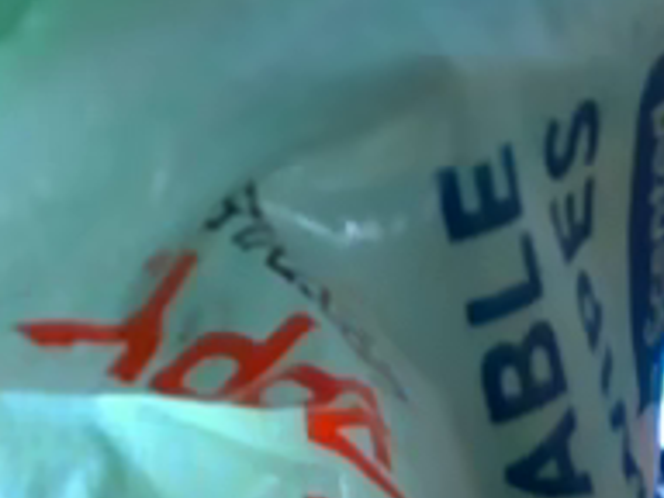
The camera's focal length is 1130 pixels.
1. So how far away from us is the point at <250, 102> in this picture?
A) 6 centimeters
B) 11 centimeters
A
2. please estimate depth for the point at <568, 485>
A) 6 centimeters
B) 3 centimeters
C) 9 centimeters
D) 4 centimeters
A
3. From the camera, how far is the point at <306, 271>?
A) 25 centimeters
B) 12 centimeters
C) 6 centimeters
C
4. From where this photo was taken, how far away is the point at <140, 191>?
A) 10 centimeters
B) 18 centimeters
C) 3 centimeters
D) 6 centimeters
D
